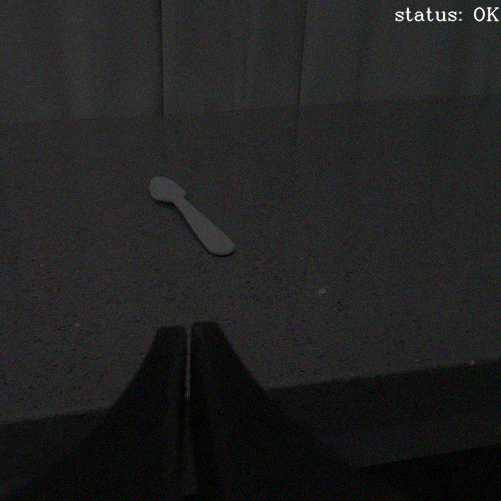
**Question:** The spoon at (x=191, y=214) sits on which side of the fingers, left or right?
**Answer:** right

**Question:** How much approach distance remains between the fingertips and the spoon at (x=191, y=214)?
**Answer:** roughly 314 mm

